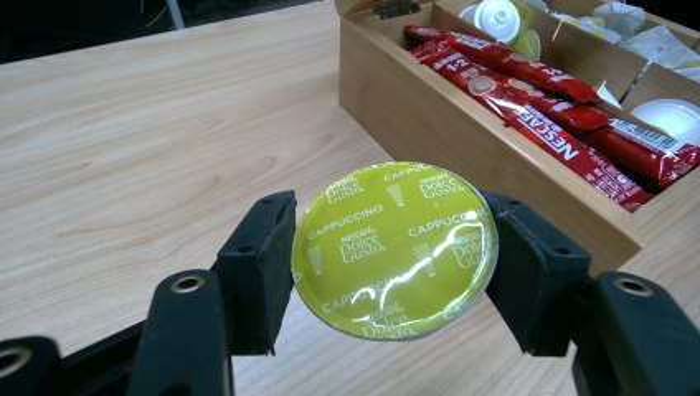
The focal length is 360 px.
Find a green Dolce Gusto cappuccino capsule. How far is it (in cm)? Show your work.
Location: (395, 253)
Edge pixels: (293, 250), (496, 250)
Size in the image = 496 - 293 = 203 px
Actual size ≈ 4.5 cm
Distance from the camera = focal length × actual size / size in the image = 360 × 4.5 / 203 = 8.0 cm
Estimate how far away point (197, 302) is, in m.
0.06
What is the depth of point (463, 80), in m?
0.21
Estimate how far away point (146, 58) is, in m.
0.35
